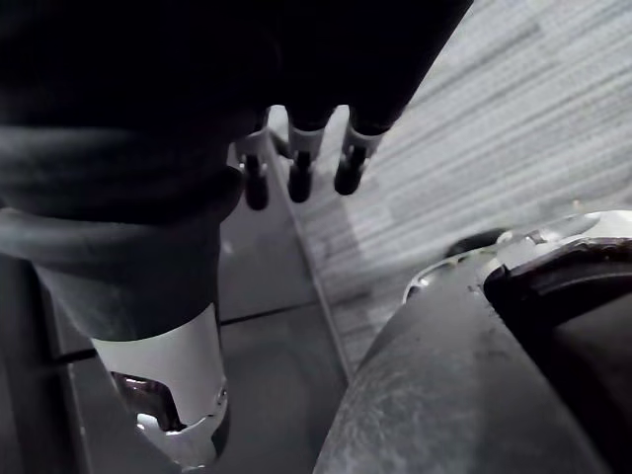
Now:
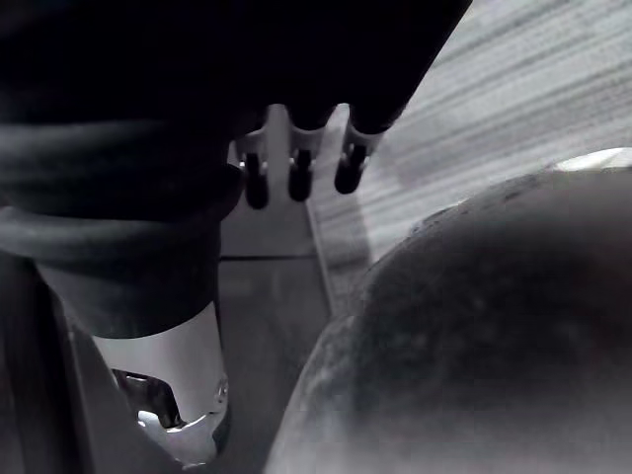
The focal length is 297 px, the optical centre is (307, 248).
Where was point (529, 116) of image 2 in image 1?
[509, 143]
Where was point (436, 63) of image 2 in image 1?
[414, 104]
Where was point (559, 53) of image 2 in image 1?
[528, 83]
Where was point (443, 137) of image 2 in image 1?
[430, 170]
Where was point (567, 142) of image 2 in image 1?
[549, 164]
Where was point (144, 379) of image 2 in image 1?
on the gripper
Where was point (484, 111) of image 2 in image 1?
[465, 142]
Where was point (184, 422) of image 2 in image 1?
on the gripper
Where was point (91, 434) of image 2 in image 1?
out of view
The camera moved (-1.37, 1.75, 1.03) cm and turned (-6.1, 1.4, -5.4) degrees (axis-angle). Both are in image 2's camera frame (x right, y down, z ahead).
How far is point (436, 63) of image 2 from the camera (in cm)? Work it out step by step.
Match in image 1: (414, 104)
Lens distortion: small
Without the rotation = (414, 104) rotated by (6.1, -1.4, 5.4) degrees = (427, 76)
Shift in y = 76 - 63 = 13 px
Pixels from centre = 76 - 248 = -172 px
Depth = (focal length * move down - pixels from centre * move ahead) / shift = (297 * 1.75 - (-172) * 1.03) / 13 = (519.75 - (-177.16)) / 13 = 696.91 / 13 = 53.6 cm
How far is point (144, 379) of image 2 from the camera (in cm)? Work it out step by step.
Match in image 1: it moves with the camera, so can't triangulate
Depth by eye ≈ 6.6 cm
